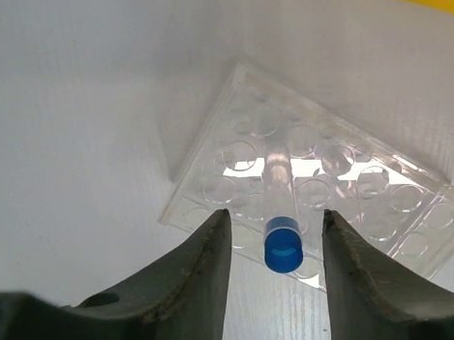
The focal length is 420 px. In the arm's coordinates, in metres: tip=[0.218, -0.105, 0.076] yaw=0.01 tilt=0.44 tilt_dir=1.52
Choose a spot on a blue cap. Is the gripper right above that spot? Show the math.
Blue cap: pixel (283, 239)
Where the gripper would land: (274, 147)
Error right in the picture: about 0.002 m
Error up in the picture: about -0.013 m
Picture right, in the arm's axes = (cos(yaw), sin(yaw)) = (cos(0.01), sin(0.01)) = (1.000, 0.010)
Picture up, in the arm's axes = (-sin(yaw), cos(yaw)) = (-0.010, 1.000)
Move = error right * picture right + error up * picture up = 0.002 * (1.000, 0.010) + (-0.013) * (-0.010, 1.000) = (0.002, -0.013) m
Target = tip + move = (0.218, -0.105) + (0.002, -0.013) = (0.220, -0.118) m
Distance to move = sqrt(0.002^2 + (-0.013)^2) = 0.013 m
Lined up (within 0.02 m)? 0.013 < 0.02, so yes
